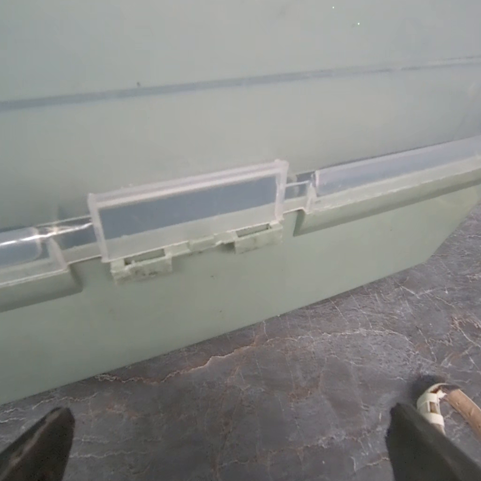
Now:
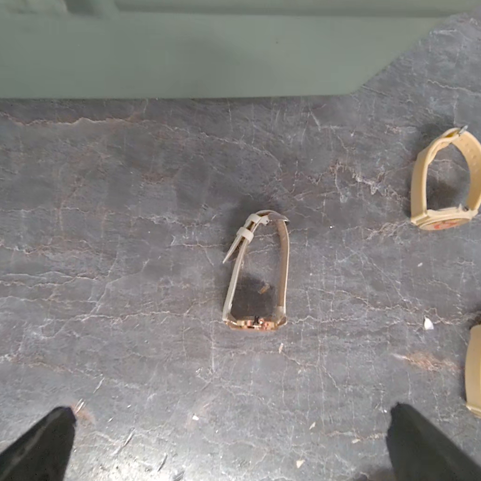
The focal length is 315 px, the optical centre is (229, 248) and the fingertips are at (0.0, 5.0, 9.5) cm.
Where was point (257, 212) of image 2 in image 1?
[428, 390]
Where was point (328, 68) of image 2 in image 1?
[418, 240]
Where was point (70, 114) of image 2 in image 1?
[200, 357]
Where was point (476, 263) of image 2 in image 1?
out of view
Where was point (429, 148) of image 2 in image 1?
out of view
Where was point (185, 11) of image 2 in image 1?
[343, 220]
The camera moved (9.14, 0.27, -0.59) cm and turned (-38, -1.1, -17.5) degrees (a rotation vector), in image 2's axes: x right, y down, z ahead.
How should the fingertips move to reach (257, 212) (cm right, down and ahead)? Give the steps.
In image 1: (428, 390)
Lens distortion: small
Without the rotation = (428, 390) rotated by (38, 1.1, 17.5) degrees = (397, 223)
Disparity in x = 397 - 257 = 140 px
Pixels from centre = 397 - 229 = 168 px
Depth = (focal length * move right - pixels from centre * move ahead) / disparity = (315 * 9.14 - 168 * (-0.59)) / 140 = (2879.1 - (-99.12)) / 140 = 2978.22 / 140 = 21.3 cm
Right of the camera = (x - centre x) * depth / focal length = (257 - 229) * 21.3 / 315 = 1.9 cm
Down from the camera = (y - centre y) * depth / focal length = (212 - 248) * 21.3 / 315 = -2.4 cm
Offset = (right, down, depth) - fingertips = (1.9, -2.4, 21.3) - (0.0, 5.0, 9.5) = (1.9, -7.4, 11.8) cm
Is that point where the fingertips would close? no
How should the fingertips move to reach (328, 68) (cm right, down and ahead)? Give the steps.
In image 1: (418, 240)
Lens distortion: small
Without the rotation = (418, 240) rotated by (38, 1.1, 17.5) degrees = (495, 75)
Disparity in x = 495 - 328 = 167 px
Pixels from centre = 495 - 229 = 266 px
Depth = (focal length * move right - pixels from centre * move ahead) / disparity = (315 * 9.14 - 266 * (-0.59)) / 167 = (2879.1 - (-156.94)) / 167 = 3036.04 / 167 = 18.2 cm
Right of the camera: about 5.7 cm
Down from the camera: about -9.7 cm
Offset = (right, down, depth) - fingertips = (5.7, -9.7, 18.2) - (0.0, 5.0, 9.5) = (5.7, -14.7, 8.7) cm
Is that point where the fingertips would close? no
